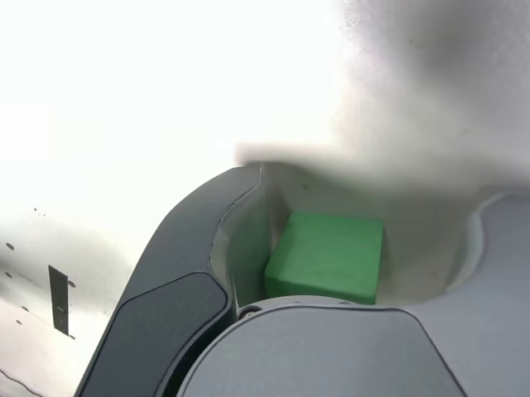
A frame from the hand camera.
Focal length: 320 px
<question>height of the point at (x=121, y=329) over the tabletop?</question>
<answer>90 mm.</answer>
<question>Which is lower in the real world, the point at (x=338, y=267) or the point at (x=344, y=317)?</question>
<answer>The point at (x=338, y=267).</answer>
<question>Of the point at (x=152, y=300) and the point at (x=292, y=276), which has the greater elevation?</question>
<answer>The point at (x=152, y=300).</answer>
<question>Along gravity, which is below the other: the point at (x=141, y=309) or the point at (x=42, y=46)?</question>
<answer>The point at (x=42, y=46).</answer>
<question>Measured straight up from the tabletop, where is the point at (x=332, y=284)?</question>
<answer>37 mm.</answer>
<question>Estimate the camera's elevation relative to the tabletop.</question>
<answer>114 mm.</answer>
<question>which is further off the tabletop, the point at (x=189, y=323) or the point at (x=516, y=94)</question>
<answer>The point at (x=189, y=323).</answer>
